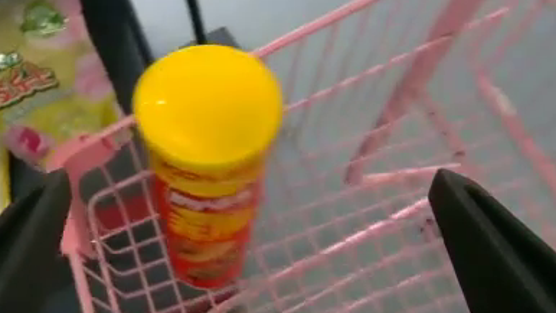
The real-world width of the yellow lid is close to 7 centimeters.
